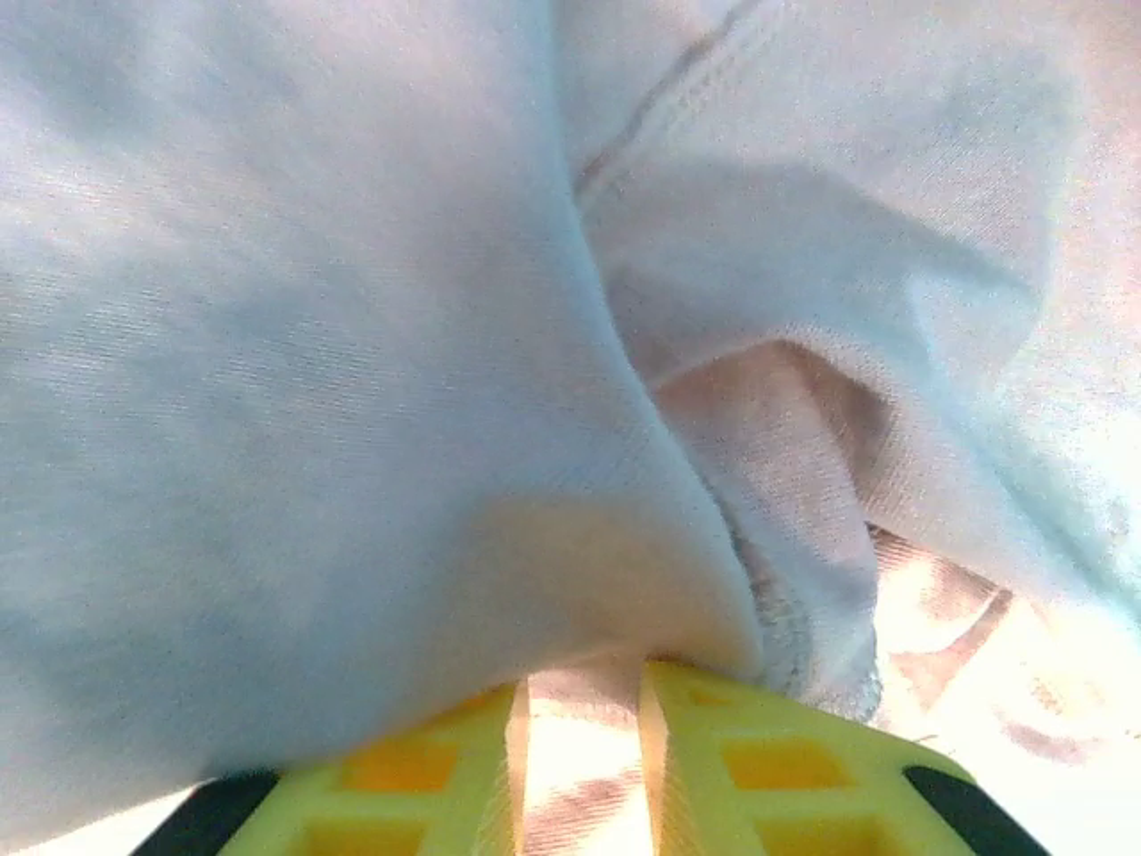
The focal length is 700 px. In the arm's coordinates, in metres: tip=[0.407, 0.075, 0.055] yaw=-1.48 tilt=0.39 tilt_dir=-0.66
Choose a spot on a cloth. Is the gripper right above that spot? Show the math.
Cloth: at (460, 346)
Spot straight below the gripper: (578, 685)
Gap right in the picture ≈ -0.014 m
Gap up in the picture ≈ 0.046 m
Picture right, in the arm's axes = (cos(yaw), sin(yaw)) = (cos(-1.48), sin(-1.48)) = (0.091, -0.996)
Picture up, in the arm's axes = (-sin(yaw), cos(yaw)) = (0.996, 0.091)
Move = gap right * picture right + gap up * picture up = -0.014 * (0.091, -0.996) + 0.046 * (0.996, 0.091) = (0.045, 0.018) m
Target = tip + move = (0.407, 0.075) + (0.045, 0.018) = (0.452, 0.093) m
Distance to move = sqrt(0.045^2 + 0.018^2) = 0.048 m
Lined up (within 0.02 m)? 0.048 >= 0.02, so no
